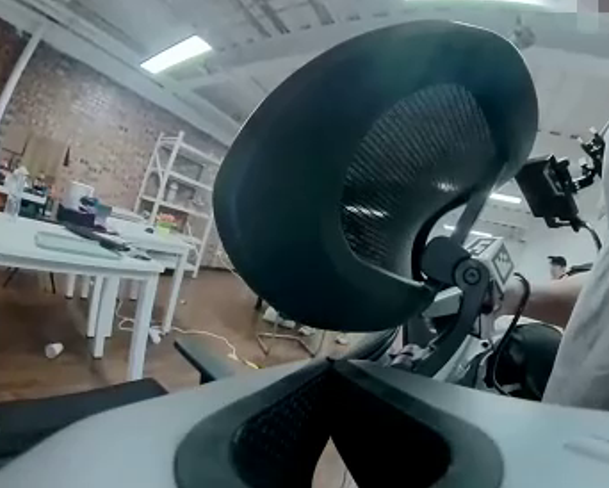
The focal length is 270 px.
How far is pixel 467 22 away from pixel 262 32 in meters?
1.954

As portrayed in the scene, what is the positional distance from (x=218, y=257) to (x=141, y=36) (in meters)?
3.880

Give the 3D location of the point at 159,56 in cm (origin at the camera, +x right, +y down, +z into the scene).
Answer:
(-148.4, -185.9, 219.2)

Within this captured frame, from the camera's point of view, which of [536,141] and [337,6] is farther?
[536,141]

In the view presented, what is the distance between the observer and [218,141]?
15.069 ft

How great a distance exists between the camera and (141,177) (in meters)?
3.600

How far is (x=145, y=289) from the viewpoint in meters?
1.114

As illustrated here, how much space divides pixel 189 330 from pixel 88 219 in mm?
1315

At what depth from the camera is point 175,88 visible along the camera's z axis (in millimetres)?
3422

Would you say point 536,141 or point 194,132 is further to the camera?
point 194,132

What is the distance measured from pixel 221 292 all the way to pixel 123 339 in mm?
2091

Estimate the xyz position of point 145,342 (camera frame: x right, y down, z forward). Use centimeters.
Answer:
(-75.0, 46.5, 113.8)

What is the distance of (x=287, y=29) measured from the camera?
2193 mm

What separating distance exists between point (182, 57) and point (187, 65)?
113.0 cm

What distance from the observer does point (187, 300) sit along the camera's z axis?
308.6 centimetres

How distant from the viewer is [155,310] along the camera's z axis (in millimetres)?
2475

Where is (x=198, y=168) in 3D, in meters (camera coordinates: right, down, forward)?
(-1.791, -1.261, 4.292)

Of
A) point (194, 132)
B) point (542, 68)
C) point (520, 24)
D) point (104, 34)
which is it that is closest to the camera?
point (520, 24)

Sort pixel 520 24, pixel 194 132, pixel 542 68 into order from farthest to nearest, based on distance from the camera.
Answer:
pixel 194 132 > pixel 542 68 > pixel 520 24

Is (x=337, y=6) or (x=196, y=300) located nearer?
(x=337, y=6)

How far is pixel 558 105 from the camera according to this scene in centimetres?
179.8

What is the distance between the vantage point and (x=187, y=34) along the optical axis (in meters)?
2.548

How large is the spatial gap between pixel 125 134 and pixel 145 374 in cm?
325.5
